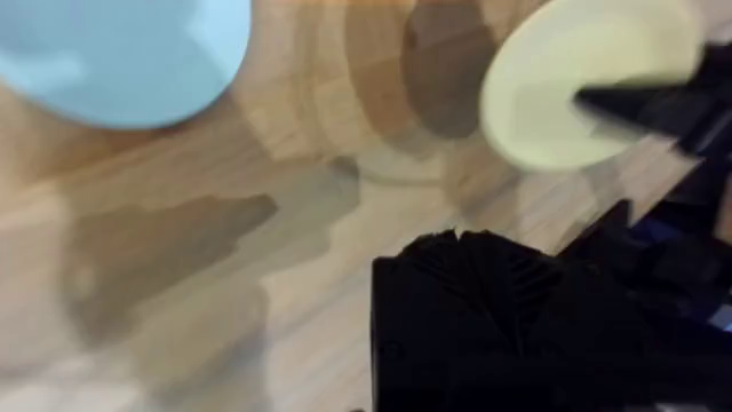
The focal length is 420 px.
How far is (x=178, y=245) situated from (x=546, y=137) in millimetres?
226

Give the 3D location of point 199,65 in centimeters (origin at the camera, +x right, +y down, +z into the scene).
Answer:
(-7.9, -7.0, 20.2)

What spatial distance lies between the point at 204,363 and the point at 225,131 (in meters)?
0.14

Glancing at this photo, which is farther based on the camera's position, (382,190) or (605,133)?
(382,190)

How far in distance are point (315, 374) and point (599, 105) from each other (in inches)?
10.48

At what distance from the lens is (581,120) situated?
0.25 m

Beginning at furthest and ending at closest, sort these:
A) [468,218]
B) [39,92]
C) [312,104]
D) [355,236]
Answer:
[468,218] → [355,236] → [312,104] → [39,92]

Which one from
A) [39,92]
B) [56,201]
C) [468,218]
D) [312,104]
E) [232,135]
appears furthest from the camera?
[468,218]

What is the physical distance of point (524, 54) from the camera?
0.719 ft

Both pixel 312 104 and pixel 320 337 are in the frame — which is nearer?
pixel 312 104

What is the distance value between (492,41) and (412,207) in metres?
0.15

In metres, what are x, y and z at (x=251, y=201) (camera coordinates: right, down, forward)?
(-0.066, -0.005, 0.248)

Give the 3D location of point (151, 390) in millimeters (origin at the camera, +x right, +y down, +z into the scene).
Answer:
(-125, 107, 246)

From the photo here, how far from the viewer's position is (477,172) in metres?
0.37

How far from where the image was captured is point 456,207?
367 mm

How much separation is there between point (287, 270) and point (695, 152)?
0.784 ft

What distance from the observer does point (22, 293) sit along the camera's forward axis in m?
0.19

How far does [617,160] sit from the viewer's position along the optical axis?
538mm

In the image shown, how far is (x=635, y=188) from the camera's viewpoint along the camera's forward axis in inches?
23.66

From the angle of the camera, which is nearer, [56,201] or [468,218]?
[56,201]

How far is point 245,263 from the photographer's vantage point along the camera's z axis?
258mm

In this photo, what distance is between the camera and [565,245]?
0.52 meters

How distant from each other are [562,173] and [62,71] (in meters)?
0.45
